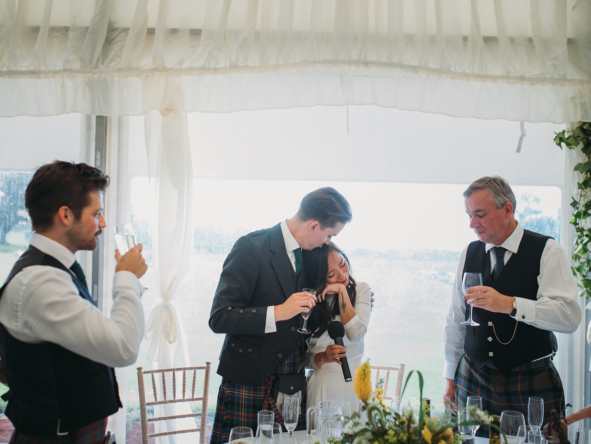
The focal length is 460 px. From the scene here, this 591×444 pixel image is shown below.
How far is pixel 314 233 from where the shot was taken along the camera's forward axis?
226cm

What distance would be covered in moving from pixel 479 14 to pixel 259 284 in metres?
2.07

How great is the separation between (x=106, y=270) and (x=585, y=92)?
3128 millimetres

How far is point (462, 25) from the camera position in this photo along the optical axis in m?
2.73

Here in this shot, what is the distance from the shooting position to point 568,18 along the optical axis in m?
2.75

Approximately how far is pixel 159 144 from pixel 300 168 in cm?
92

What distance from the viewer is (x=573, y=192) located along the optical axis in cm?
296

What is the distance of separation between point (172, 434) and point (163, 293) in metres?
0.80

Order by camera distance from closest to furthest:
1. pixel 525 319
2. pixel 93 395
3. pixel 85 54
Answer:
pixel 93 395 < pixel 525 319 < pixel 85 54

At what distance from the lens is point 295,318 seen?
2231 millimetres

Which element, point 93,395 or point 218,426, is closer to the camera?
point 93,395

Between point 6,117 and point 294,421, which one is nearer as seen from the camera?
point 294,421

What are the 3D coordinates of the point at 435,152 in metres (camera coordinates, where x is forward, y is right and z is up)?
(3.10, 0.94, 0.47)

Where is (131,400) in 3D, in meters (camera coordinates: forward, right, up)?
(3.04, -1.10, -1.19)

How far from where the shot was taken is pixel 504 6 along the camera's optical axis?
270cm

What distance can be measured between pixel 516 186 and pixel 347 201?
1501 millimetres

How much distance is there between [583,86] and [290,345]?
7.38 ft

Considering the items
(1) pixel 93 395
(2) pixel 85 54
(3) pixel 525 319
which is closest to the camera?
(1) pixel 93 395

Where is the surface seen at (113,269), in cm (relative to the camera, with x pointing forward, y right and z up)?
(306, -123, -32)

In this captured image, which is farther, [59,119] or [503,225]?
[59,119]

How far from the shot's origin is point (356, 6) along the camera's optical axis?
8.55 feet

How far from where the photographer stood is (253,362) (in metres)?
2.17

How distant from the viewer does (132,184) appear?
308 cm
